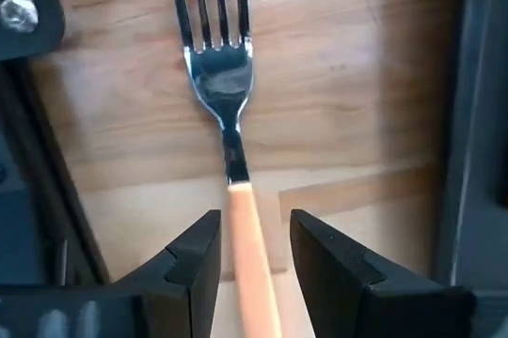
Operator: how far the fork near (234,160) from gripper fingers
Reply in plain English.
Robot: Right now, the fork near (234,160) is 3.1 centimeters from the gripper tips.
